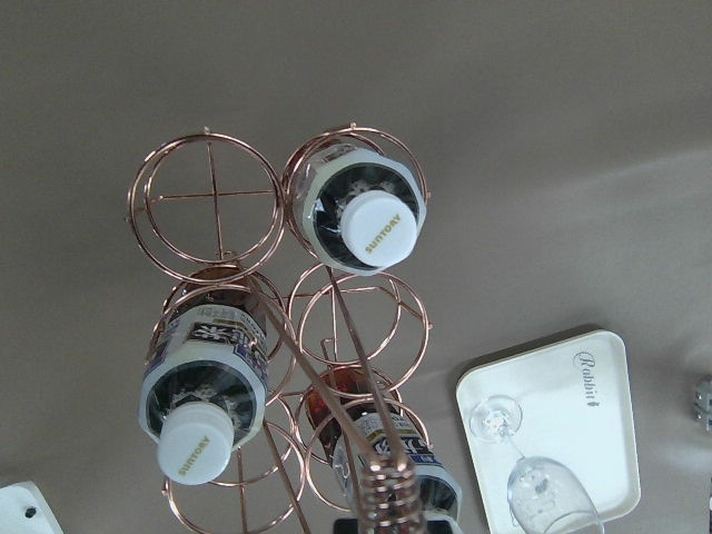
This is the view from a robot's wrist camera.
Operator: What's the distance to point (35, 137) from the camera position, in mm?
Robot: Point (35, 137) sits about 501 millimetres away.
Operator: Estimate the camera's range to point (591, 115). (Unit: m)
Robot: The camera is 0.558 metres from point (591, 115).
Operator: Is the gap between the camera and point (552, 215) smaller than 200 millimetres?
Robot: no
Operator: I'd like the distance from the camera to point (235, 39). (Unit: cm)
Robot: Depth: 49.9 centimetres.
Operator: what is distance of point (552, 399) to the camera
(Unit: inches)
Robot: I'd estimate 25.6 inches.
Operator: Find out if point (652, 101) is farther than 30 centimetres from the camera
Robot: yes
